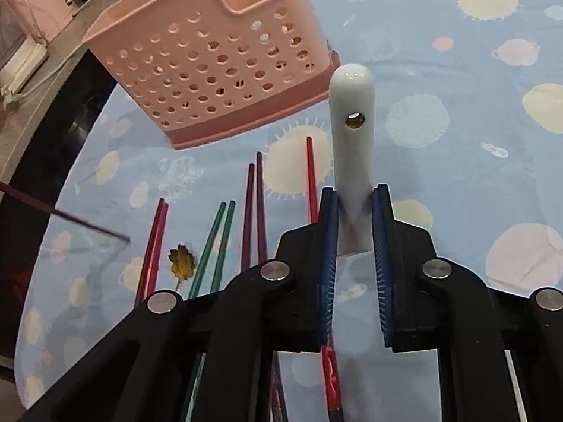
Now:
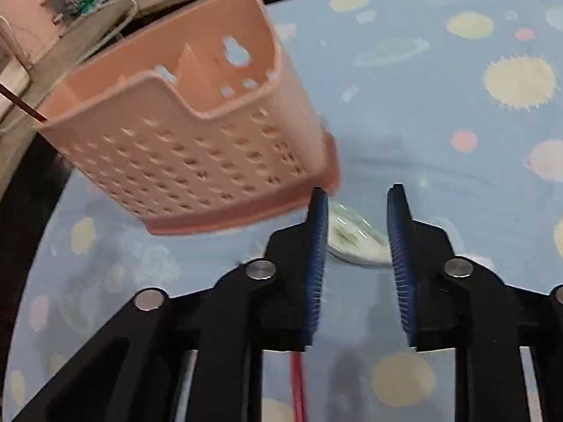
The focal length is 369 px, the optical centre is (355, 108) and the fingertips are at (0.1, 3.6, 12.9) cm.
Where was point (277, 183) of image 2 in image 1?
[291, 80]
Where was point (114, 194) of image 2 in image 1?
[148, 105]
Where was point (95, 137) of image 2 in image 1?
[142, 39]
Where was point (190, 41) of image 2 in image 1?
out of view
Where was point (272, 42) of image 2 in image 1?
out of view
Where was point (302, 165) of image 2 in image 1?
[313, 61]
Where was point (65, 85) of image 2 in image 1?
[105, 15]
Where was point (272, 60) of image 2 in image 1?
out of view
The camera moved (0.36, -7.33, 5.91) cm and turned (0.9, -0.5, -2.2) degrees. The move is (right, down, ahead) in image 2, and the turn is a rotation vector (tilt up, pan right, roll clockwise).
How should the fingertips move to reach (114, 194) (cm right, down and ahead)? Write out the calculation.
Same point in image 1: (148, 105)
Lens distortion: too large to triangulate
Estimated depth: about 24.2 cm
Right of the camera: about -19.2 cm
Down from the camera: about 6.8 cm
Offset = (right, down, depth) - fingertips = (-19.2, 6.8, 24.2) - (0.1, 3.6, 12.9) = (-19.3, 3.2, 11.3) cm
Between the fingers? no
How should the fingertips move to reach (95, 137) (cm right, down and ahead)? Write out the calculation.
Same point in image 1: (142, 39)
Lens distortion: too large to triangulate
Estimated depth: about 18.9 cm
Right of the camera: about -16.3 cm
Down from the camera: about 1.8 cm
Offset = (right, down, depth) - fingertips = (-16.3, 1.8, 18.9) - (0.1, 3.6, 12.9) = (-16.4, -1.8, 6.0) cm
Between the fingers? no
